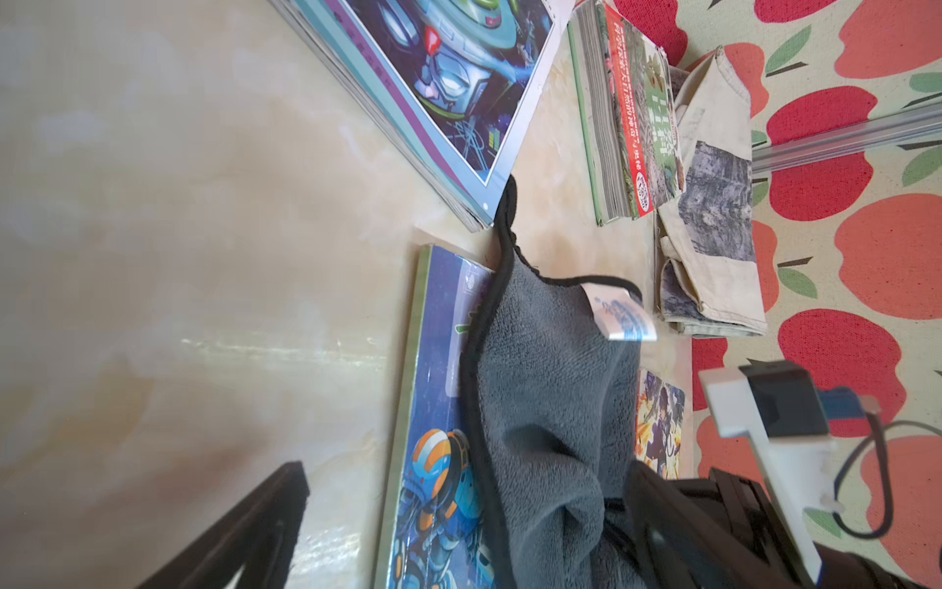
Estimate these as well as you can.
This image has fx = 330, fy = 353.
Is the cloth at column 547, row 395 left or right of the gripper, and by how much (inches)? My estimate is 1.7 inches to the right.
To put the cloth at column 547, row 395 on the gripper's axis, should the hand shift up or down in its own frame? Go down.
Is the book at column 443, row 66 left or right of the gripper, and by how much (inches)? My estimate is 0.4 inches to the left.
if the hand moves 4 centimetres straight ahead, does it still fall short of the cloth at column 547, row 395 Yes.
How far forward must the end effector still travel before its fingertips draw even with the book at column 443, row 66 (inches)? Estimated 5.3 inches.
